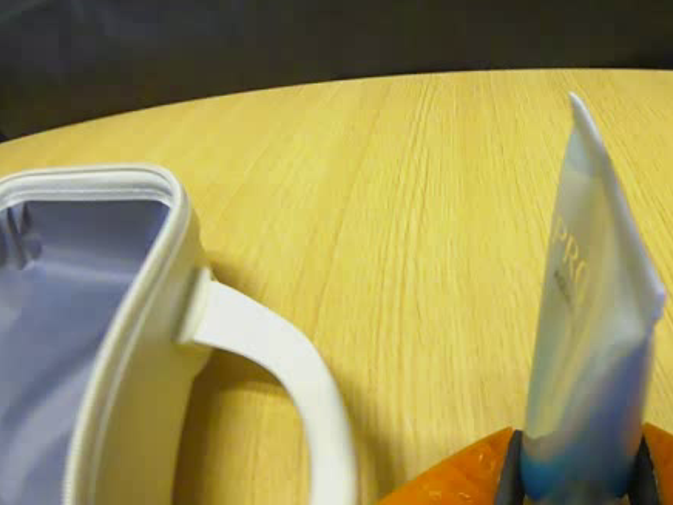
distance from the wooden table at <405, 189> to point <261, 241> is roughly 0.091 m
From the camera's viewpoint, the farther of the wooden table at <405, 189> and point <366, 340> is the wooden table at <405, 189>.
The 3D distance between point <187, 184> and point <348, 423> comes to 0.259 m.
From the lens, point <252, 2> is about 0.407 m away.
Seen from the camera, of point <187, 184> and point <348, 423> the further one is point <187, 184>.
